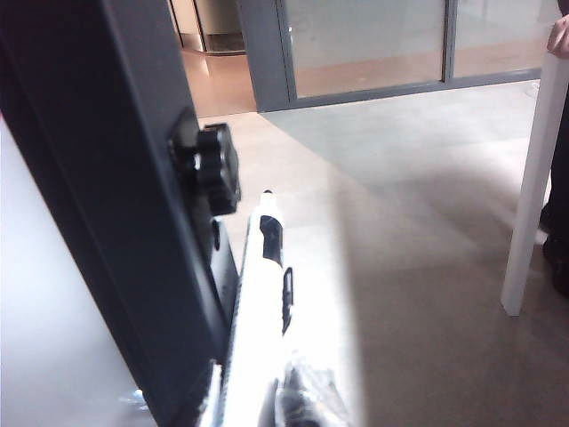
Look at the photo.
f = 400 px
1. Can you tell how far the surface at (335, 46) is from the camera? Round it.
257 cm
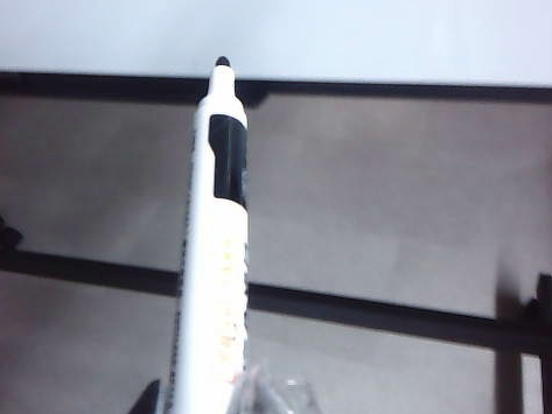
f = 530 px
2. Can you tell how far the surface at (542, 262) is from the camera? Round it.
111 cm
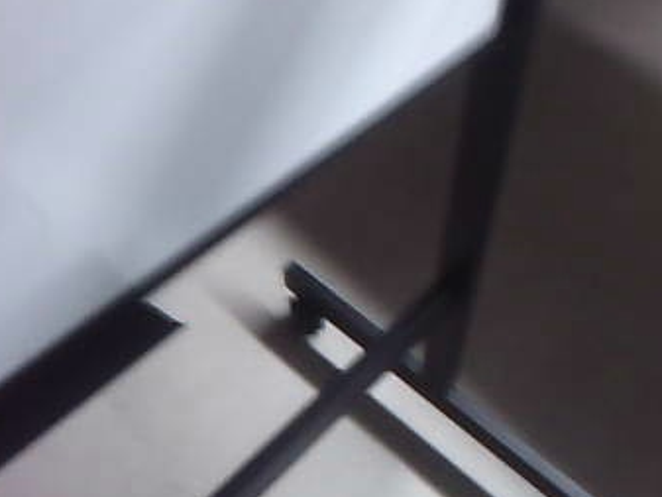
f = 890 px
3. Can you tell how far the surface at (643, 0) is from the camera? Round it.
172 cm
